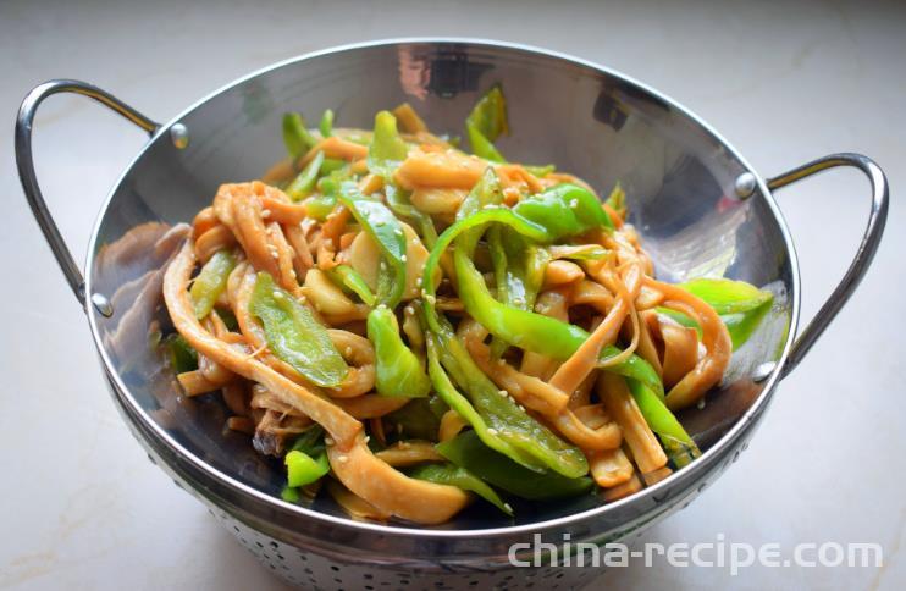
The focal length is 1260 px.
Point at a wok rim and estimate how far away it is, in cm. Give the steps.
Pixel: (416, 530)
Edge pixels: (89, 305), (797, 320)
Apparent size = √((797 − 89)² + (320 − 305)²) = 708 px
Real size ≈ 19.2 cm
Distance from the camera = focal length × real size / apparent size = 1260 × 19.2 / 708 = 34.2 cm
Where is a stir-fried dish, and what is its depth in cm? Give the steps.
Pixel: (442, 322)
Edge pixels: (169, 269), (721, 376)
Apparent size = √((721 − 169)² + (376 − 269)²) = 562 px
Real size ≈ 16.9 cm
Distance from the camera = focal length × real size / apparent size = 1260 × 16.9 / 562 = 37.9 cm
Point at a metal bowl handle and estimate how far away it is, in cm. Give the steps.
Pixel: (33, 180)
Edge pixels: (67, 79), (82, 307)
Apparent size = √((82 − 67)² + (307 − 79)²) = 228 px
Real size ≈ 6.6 cm
Distance from the camera = focal length × real size / apparent size = 1260 × 6.6 / 228 = 36.5 cm
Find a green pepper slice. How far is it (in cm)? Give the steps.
Pixel: (509, 470)
Edge pixels: (437, 445), (587, 491)
Apparent size = √((587 − 437)² + (491 − 445)²) = 157 px
Real size ≈ 4.5 cm
Distance from the camera = focal length × real size / apparent size = 1260 × 4.5 / 157 = 36.1 cm
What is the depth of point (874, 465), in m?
0.45
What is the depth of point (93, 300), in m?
0.37
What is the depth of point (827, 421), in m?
0.47
